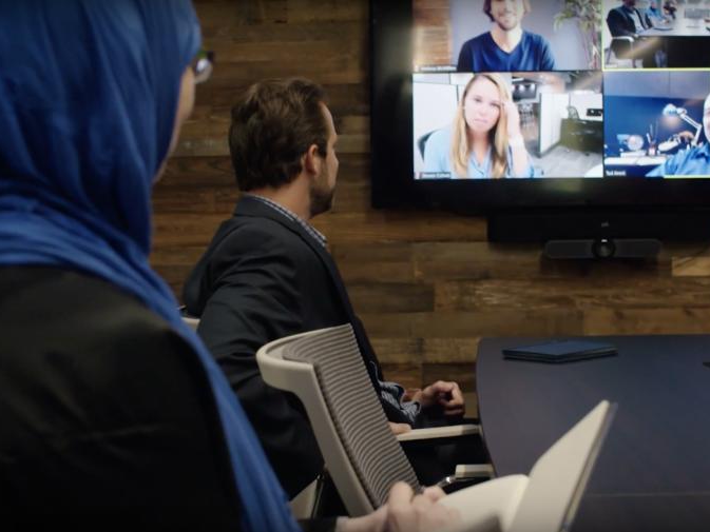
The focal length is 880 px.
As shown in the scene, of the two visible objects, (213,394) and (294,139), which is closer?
(213,394)

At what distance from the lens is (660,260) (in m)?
3.87

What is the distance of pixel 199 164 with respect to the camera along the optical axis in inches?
155

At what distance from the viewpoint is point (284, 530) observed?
0.90 m

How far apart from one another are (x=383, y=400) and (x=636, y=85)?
2.26 metres

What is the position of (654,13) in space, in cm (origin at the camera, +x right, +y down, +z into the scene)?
(128, -108, 375)

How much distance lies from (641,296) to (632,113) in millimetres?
804

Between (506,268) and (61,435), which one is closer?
(61,435)

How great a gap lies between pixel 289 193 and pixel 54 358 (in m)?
1.71

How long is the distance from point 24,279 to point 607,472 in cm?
87

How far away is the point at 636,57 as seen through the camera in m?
3.74

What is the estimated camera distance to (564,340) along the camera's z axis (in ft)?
8.20

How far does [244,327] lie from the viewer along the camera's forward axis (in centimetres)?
173

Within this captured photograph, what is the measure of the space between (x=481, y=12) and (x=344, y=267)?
1.24 m

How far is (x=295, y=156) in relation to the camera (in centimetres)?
233

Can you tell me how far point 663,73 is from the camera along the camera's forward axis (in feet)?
12.3

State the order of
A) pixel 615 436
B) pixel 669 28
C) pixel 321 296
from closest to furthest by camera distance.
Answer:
pixel 615 436 → pixel 321 296 → pixel 669 28

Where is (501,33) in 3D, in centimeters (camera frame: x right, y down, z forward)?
(63, -99, 375)

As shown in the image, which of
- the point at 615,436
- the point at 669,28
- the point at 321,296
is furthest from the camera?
the point at 669,28

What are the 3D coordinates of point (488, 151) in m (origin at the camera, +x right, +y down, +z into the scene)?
(0.58, -0.50, 3.79)

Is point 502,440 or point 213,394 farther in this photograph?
point 502,440

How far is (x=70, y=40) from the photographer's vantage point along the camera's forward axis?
30.6 inches

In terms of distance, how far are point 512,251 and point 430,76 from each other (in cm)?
84
